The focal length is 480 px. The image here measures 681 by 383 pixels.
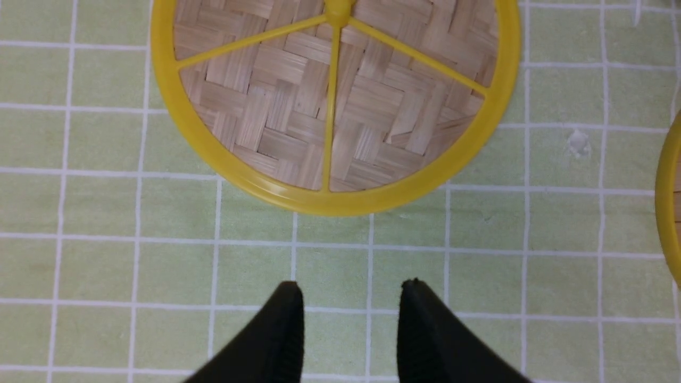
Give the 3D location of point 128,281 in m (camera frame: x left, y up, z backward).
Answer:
(0.129, -0.050, -0.290)

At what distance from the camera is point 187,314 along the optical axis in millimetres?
290

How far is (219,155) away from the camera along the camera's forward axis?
27.9 cm

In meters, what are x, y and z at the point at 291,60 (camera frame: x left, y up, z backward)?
(0.029, 0.077, -0.271)

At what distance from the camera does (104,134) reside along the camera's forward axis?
29.5 cm

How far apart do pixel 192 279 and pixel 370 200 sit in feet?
0.39

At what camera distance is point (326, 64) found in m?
0.27

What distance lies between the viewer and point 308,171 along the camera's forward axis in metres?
0.28

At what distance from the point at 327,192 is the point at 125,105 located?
137 millimetres

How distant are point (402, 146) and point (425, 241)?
0.06 metres

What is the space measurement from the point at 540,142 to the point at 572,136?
0.02 metres

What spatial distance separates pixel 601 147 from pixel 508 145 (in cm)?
5.9

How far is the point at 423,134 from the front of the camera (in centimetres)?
28.1

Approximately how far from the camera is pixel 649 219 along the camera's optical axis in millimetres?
304

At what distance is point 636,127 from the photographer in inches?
12.07

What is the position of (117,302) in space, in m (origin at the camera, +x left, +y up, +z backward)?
(0.135, -0.063, -0.289)

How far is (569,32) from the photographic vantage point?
0.31 m

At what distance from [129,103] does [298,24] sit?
116mm
